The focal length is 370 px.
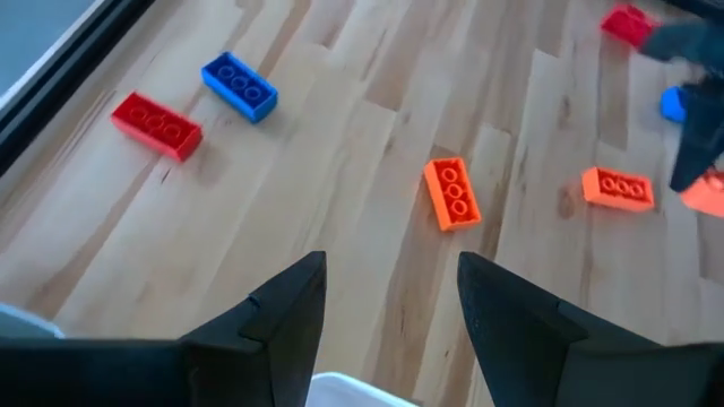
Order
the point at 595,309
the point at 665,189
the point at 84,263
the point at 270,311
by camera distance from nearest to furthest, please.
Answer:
the point at 270,311 → the point at 84,263 → the point at 595,309 → the point at 665,189

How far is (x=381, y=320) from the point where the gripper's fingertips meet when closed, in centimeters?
20.5

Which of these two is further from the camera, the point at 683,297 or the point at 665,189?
the point at 665,189

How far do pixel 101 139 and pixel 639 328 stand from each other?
1.691 ft

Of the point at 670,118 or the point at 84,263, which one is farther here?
the point at 670,118

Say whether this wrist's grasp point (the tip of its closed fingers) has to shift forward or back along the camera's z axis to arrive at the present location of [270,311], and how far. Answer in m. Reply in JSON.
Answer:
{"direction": "back", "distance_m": 0.042}

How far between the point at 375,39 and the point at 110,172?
0.295 meters

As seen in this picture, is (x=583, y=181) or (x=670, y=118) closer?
(x=583, y=181)

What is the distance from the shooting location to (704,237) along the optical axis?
0.398 metres

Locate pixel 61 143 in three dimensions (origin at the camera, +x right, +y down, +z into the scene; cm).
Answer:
(-25.2, -5.3, 30.2)

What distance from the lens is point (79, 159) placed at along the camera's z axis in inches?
11.79

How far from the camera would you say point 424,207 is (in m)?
0.345

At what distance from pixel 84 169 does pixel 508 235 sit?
1.238ft

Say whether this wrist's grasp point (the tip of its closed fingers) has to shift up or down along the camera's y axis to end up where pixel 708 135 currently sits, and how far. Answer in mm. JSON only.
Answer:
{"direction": "up", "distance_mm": 68}

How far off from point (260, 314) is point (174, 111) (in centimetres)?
32.5

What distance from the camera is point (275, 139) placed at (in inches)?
13.41

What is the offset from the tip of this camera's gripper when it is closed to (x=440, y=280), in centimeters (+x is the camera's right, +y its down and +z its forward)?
(5.7, 4.6, 21.2)

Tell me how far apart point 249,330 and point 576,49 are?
55.3 cm

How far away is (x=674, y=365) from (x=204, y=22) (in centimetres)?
44.0

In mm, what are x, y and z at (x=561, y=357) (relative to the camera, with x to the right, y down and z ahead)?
(34, 26, 62)

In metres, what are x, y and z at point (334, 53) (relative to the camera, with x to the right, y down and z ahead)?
(-0.032, -0.164, 0.391)

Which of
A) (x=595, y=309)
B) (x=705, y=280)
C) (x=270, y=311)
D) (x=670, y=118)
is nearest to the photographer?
(x=270, y=311)

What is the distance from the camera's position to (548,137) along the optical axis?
1.335ft

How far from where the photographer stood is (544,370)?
66 millimetres

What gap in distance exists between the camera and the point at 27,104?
0.978 feet

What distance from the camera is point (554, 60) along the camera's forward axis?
455 millimetres

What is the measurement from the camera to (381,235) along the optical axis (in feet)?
1.072
